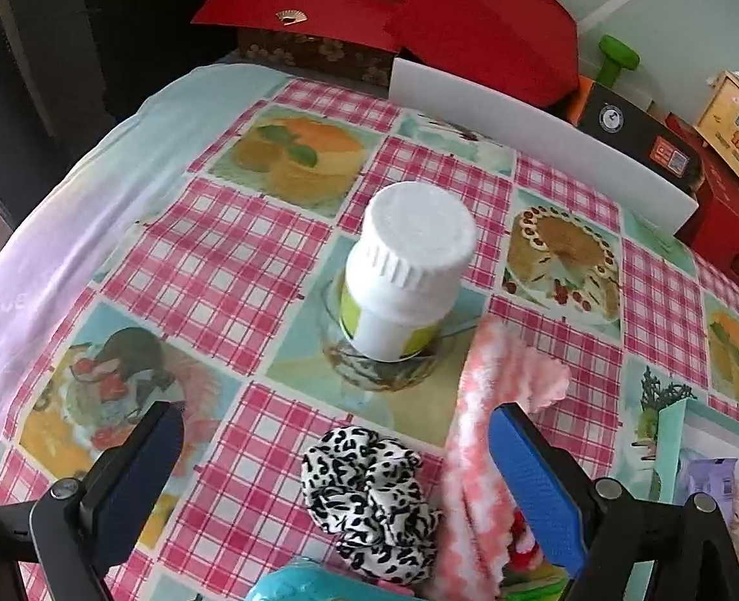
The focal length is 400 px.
the white bottle at (409, 274) camera depth (centimetres) = 15.3
nearer to lens (the spot at (446, 133) / the spot at (165, 515)) = spot at (165, 515)
depth to the spot at (476, 74) (centimetres) = 35.8
range to the spot at (599, 309) (centimetres) = 27.2
distance the spot at (446, 133) to the white bottle at (409, 274) (centimetres) = 24.7
